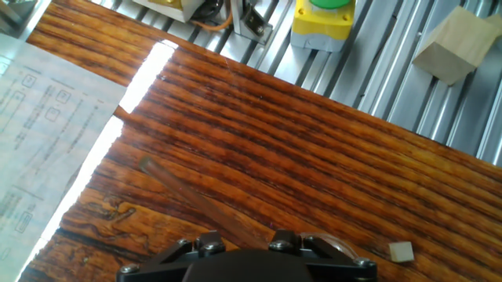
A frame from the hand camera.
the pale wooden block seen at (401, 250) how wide 2.3 centimetres
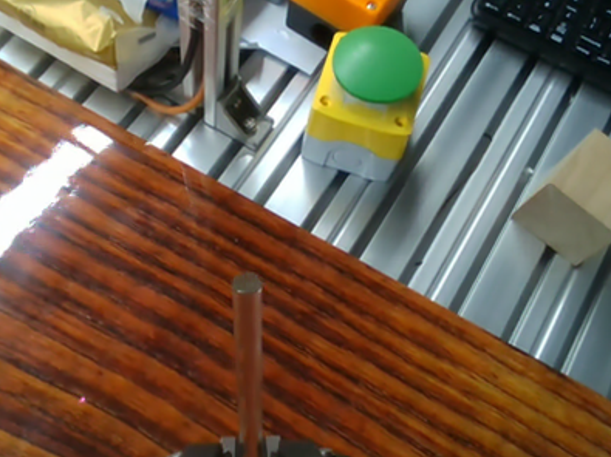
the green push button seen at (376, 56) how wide 5.8 centimetres
